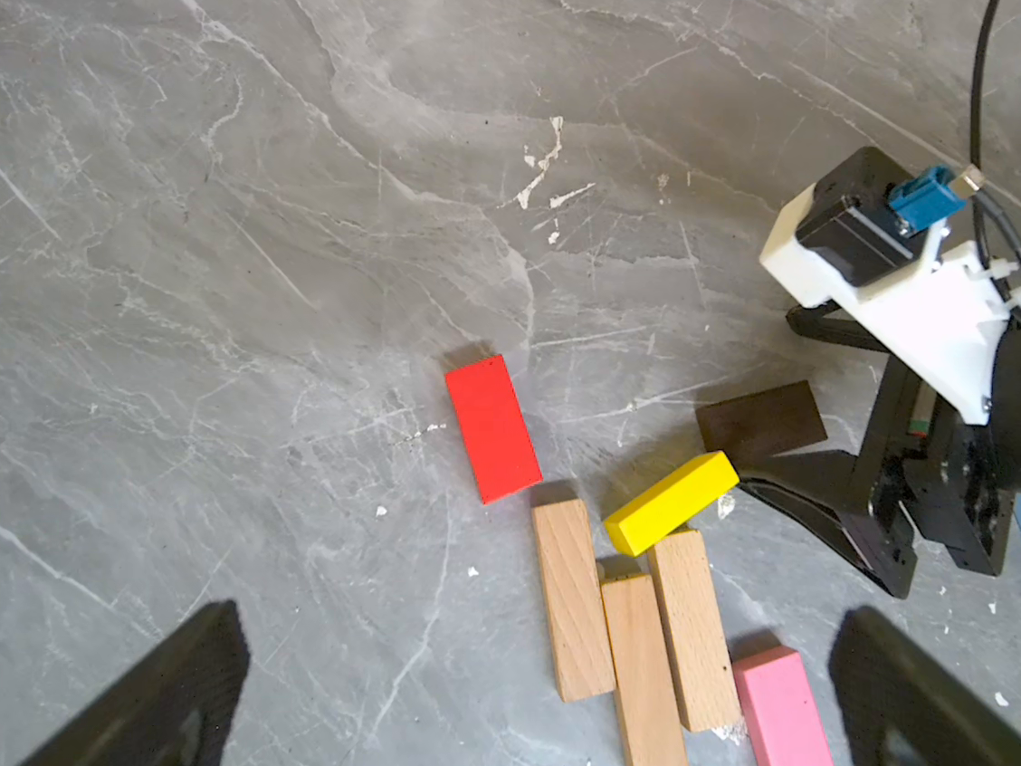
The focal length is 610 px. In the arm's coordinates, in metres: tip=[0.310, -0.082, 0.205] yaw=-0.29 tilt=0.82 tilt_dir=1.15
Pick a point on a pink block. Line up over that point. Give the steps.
Pink block: at (788, 738)
Going straight down, the gripper lands at: (467, 565)
Error right in the image: about 0.142 m
Error up in the image: about -0.066 m
Image right, in the arm's axes = (cos(yaw), sin(yaw)) = (cos(-0.29), sin(-0.29)) = (0.958, -0.286)
Image up, in the arm's axes = (-sin(yaw), cos(yaw)) = (0.286, 0.958)
Move = error right * image right + error up * image up = 0.142 * (0.958, -0.286) + (-0.066) * (0.286, 0.958) = (0.117, -0.104) m
Target = tip + move = (0.310, -0.082) + (0.117, -0.104) = (0.427, -0.186) m
Length of the move = sqrt(0.117^2 + (-0.104)^2) = 0.157 m
Already lined up (within 0.02 m)? 0.157 >= 0.02, so no
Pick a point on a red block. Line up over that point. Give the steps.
Red block: at (492, 428)
Going straight down, the gripper lands at: (467, 565)
Error right in the image: about 0.009 m
Error up in the image: about 0.057 m
Image right, in the arm's axes = (cos(yaw), sin(yaw)) = (cos(-0.29), sin(-0.29)) = (0.958, -0.286)
Image up, in the arm's axes = (-sin(yaw), cos(yaw)) = (0.286, 0.958)
Move = error right * image right + error up * image up = 0.009 * (0.958, -0.286) + 0.057 * (0.286, 0.958) = (0.025, 0.052) m
Target = tip + move = (0.310, -0.082) + (0.025, 0.052) = (0.335, -0.030) m
Length of the move = sqrt(0.025^2 + 0.052^2) = 0.058 m
Already lined up (within 0.02 m)? 0.058 >= 0.02, so no
